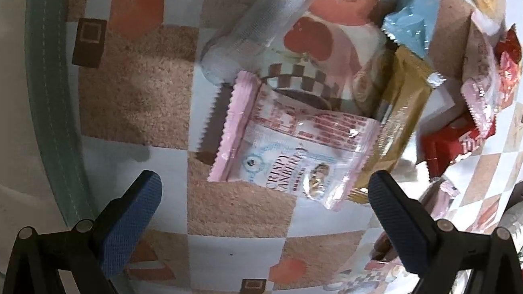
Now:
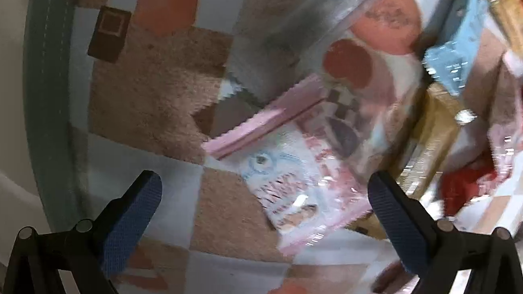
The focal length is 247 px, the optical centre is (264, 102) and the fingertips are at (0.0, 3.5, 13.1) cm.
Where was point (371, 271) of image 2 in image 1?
[367, 238]
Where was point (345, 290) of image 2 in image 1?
[345, 260]
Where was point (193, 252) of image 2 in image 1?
[191, 236]
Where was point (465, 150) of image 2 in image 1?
[442, 110]
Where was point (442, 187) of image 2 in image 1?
[423, 148]
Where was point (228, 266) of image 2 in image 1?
[226, 247]
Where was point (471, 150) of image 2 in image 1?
[450, 110]
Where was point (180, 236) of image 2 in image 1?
[177, 222]
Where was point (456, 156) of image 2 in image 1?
[433, 116]
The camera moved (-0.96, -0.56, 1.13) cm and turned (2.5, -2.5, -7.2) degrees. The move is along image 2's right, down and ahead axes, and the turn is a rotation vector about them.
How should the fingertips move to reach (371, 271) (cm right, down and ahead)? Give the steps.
Same point in image 1: (367, 238)
Lens distortion: too large to triangulate
Depth by eye ~ 16.1 cm
Right of the camera ~ 9.3 cm
Down from the camera ~ 14.6 cm
From the fingertips = (right, down, depth) - fingertips = (9.3, 14.6, 16.1) - (0.0, 3.5, 13.1) = (9.3, 11.1, 3.0) cm
Between the fingers? no
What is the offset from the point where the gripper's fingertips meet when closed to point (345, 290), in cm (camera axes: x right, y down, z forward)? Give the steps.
Same point in image 1: (345, 260)
Lens distortion: too large to triangulate
Depth by eye ~ 16.3 cm
Right of the camera ~ 7.3 cm
Down from the camera ~ 16.7 cm
From the fingertips = (right, down, depth) - fingertips = (7.3, 16.7, 16.3) - (0.0, 3.5, 13.1) = (7.3, 13.2, 3.2) cm
Between the fingers? no
